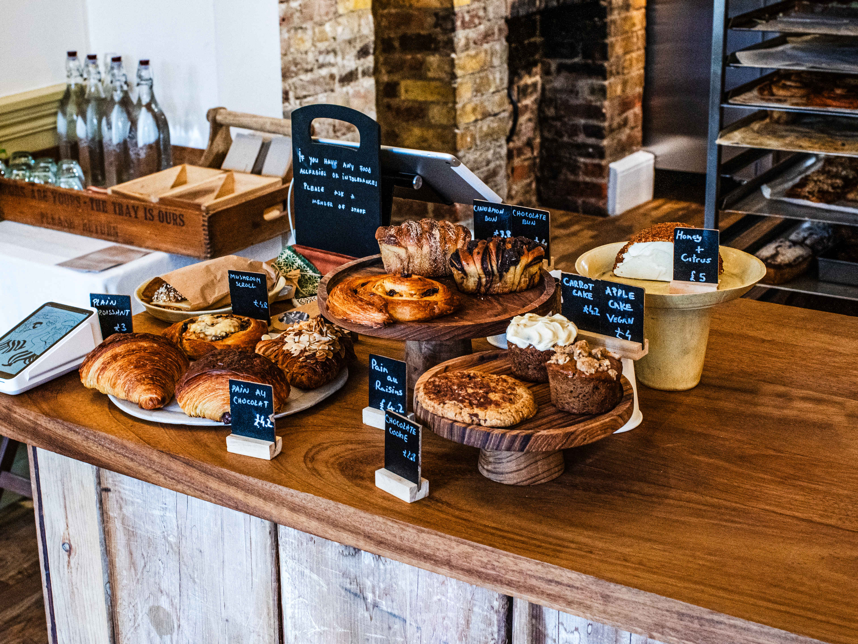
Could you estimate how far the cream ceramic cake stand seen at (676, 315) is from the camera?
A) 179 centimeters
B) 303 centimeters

A

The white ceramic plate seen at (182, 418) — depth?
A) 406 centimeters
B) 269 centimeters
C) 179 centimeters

C

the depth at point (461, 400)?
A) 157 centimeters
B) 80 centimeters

A

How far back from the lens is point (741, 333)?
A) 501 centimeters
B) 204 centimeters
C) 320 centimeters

B

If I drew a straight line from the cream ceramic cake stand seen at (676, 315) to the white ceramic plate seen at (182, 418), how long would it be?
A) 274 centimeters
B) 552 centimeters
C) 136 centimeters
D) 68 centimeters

D

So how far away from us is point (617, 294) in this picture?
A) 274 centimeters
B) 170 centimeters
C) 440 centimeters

B

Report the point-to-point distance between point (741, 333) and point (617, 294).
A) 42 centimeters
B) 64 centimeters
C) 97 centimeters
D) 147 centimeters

A

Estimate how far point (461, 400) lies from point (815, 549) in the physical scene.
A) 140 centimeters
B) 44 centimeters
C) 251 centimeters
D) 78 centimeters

B

